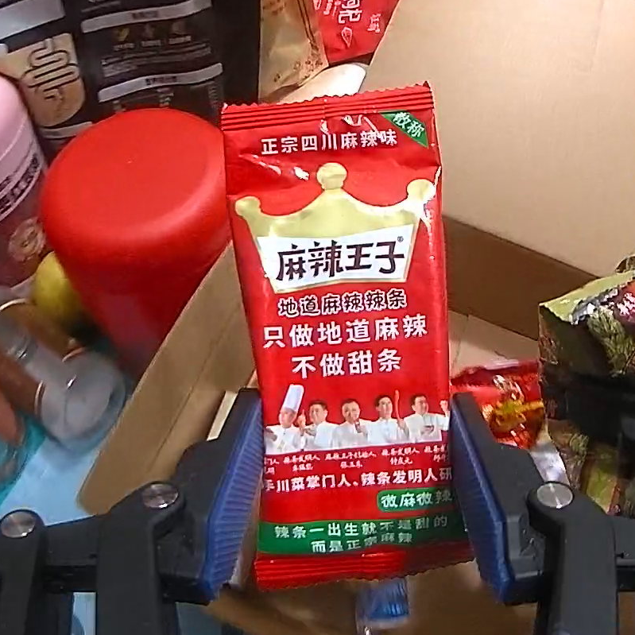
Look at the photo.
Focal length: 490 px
Quick one: tapping the red canister at (134, 215) to move it farther from the red snack packet at (333, 183). left or right side, as seen in the image?
A) right B) left
=> A
If the picture were rotated 90 degrees to the right, would the red canister at (134, 215) sit below or above the red snack packet at (333, 183)?
A) above B) below
=> A
Poking the box at (536, 47) so it moves away from the image's vertical centre line: right or left side?
A) left B) right
=> A
Suppose a radar at the camera lens pinged once. Would the echo off the red snack packet at (333, 183) arrive after the echo off the red canister at (134, 215)?
A) yes B) no
=> B
Which direction should the red snack packet at (333, 183) be pushed, away from the camera or toward the camera, so it ends up the same distance from the lens as the red canister at (134, 215)?
A) away from the camera B) toward the camera
=> A
